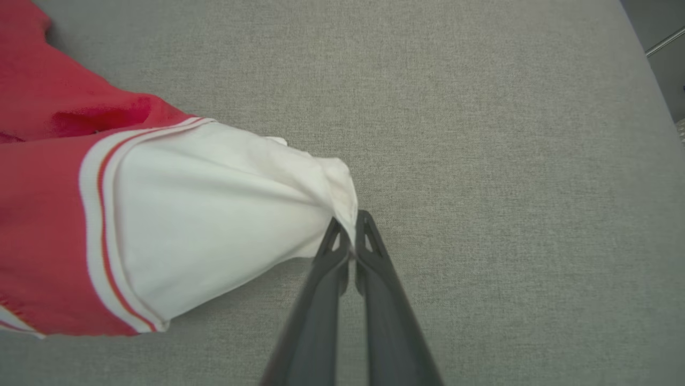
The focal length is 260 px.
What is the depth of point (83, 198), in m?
0.106
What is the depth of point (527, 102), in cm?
19.3
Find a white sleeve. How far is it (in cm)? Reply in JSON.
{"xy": [229, 199], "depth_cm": 10.4}
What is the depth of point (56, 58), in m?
0.177
